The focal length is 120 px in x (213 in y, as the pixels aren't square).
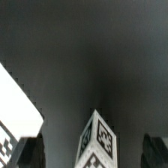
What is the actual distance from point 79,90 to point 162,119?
9.0cm

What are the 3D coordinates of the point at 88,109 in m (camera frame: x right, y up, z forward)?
(0.004, -0.018, 0.137)

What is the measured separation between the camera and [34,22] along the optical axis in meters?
0.12

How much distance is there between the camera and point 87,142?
0.12m

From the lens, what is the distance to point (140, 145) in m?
0.14

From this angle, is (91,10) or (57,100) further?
(57,100)

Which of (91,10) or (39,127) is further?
(39,127)

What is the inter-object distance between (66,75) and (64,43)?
2.0 cm

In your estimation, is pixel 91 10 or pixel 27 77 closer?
pixel 91 10

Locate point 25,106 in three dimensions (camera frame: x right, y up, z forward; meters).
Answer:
(-0.076, -0.017, 0.152)

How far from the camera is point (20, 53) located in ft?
0.44

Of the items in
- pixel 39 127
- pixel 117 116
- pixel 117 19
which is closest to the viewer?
pixel 117 19

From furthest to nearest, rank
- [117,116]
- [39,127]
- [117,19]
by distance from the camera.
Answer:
[39,127], [117,116], [117,19]

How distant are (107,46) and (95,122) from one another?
0.05 meters

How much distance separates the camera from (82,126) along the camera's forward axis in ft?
0.47

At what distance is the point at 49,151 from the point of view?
164mm

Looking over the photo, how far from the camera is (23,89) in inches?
5.74

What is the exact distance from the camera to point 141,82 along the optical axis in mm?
119

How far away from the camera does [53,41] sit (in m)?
0.12

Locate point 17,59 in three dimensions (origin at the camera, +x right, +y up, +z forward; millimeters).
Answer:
(-78, 15, 137)

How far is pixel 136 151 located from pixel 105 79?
0.211 feet

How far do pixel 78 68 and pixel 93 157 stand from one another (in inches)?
2.06

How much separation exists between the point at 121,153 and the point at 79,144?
0.05 metres
